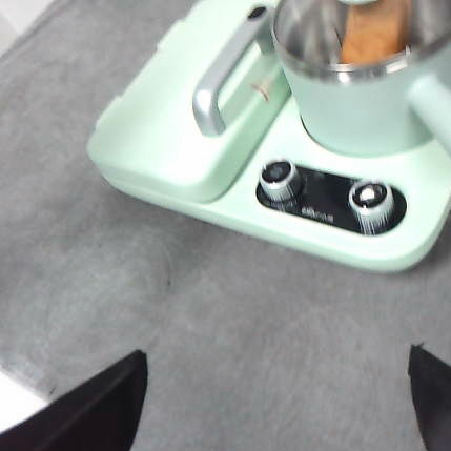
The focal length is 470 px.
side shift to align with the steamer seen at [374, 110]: Right 0.07m.
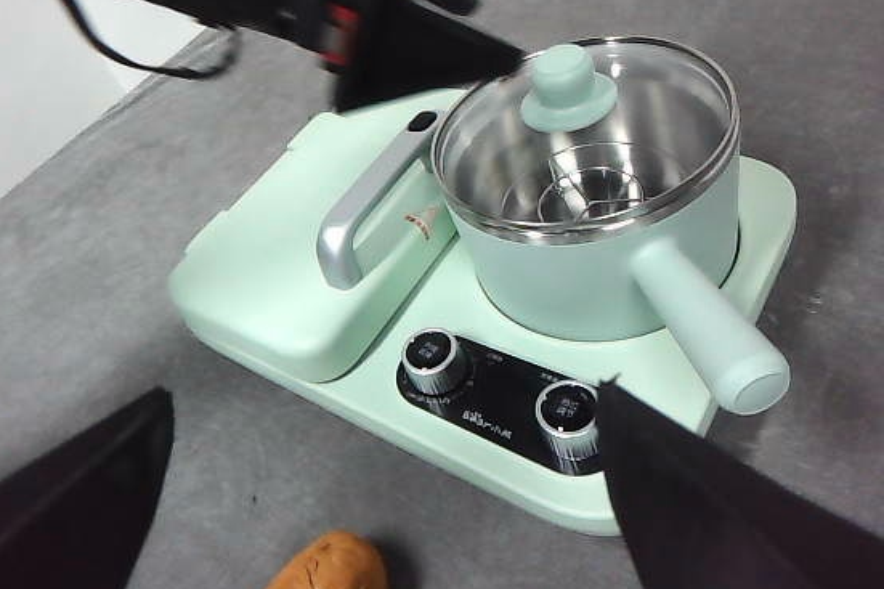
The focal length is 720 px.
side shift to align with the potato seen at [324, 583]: Left 0.03m.
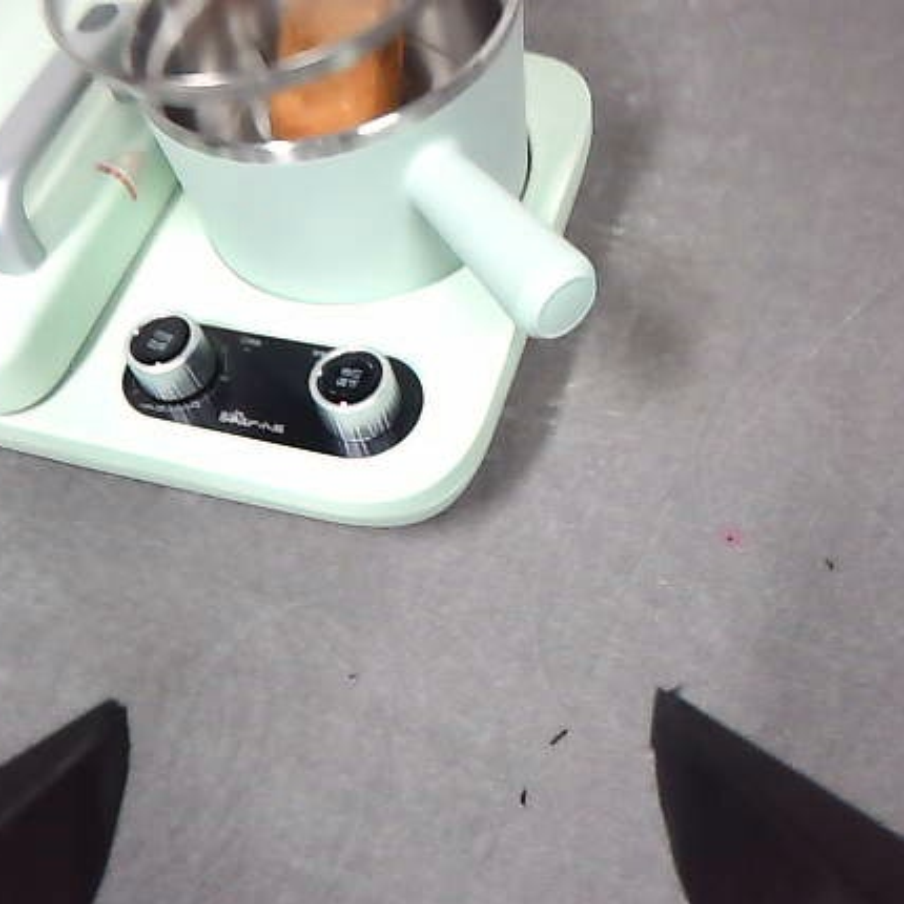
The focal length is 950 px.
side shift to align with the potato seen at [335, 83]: Left 0.02m.
